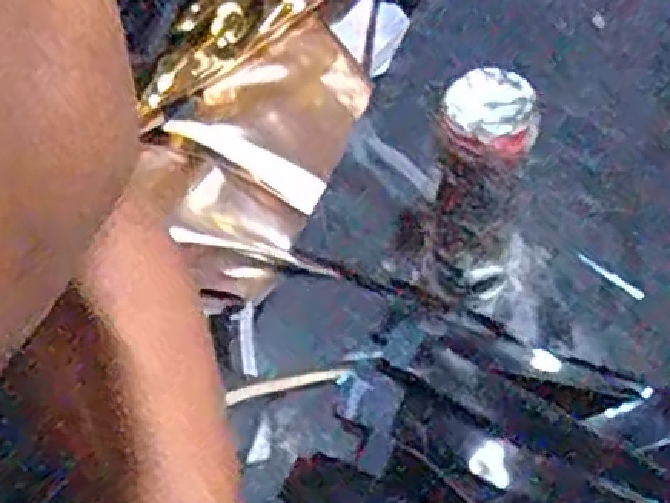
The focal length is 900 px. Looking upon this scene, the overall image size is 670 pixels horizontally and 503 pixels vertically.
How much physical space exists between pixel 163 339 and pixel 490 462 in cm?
22.9

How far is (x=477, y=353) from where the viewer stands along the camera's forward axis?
541 mm

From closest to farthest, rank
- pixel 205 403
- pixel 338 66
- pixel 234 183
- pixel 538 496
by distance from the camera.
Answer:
pixel 205 403 < pixel 538 496 < pixel 234 183 < pixel 338 66

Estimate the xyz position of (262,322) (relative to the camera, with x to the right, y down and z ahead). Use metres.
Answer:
(-0.046, 0.044, 0.568)

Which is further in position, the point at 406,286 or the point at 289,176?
the point at 289,176

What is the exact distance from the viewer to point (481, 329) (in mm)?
551

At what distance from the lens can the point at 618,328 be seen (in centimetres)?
56.1

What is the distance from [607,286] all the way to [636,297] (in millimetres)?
20

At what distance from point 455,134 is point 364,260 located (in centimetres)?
14.1

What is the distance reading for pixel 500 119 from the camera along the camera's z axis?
1.473 ft

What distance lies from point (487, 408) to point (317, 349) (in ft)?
0.362

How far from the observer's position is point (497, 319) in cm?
55.8

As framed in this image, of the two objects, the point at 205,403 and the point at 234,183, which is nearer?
the point at 205,403

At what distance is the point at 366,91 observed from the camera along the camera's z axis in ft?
2.243

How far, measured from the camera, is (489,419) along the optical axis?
51.9cm

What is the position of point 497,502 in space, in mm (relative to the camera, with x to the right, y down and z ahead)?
(90, 139, 496)

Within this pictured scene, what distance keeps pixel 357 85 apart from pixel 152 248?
35.3 centimetres

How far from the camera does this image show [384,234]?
0.587 metres

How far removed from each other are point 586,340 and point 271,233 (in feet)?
0.699

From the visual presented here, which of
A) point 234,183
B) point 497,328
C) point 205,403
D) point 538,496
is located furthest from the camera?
point 234,183

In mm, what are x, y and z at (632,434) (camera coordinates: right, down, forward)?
(172, 106, 512)

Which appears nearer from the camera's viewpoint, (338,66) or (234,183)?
(234,183)

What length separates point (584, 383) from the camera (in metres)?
0.539
